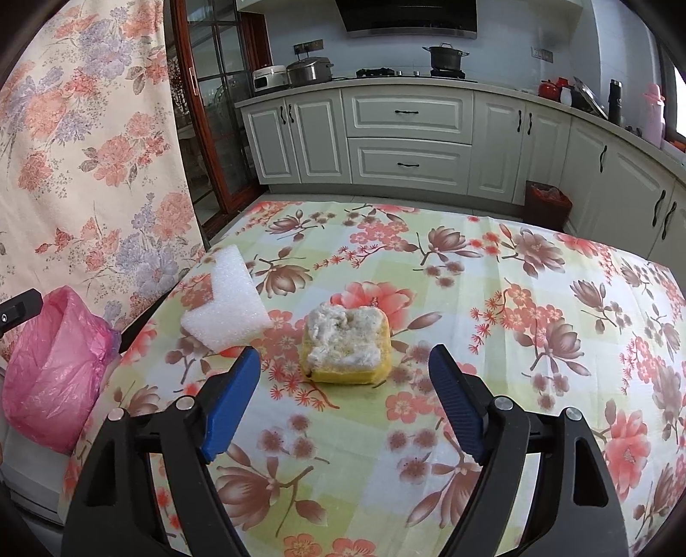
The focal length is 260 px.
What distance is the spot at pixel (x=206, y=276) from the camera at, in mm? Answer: 304 millimeters
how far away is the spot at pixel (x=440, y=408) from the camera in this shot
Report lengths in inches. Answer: 6.4 inches
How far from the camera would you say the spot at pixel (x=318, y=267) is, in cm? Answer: 28.6 centimeters
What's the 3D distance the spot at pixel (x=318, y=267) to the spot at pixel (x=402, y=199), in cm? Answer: 146.7 centimeters
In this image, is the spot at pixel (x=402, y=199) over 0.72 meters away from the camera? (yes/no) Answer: yes
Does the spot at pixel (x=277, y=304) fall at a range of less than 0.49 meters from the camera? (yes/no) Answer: yes
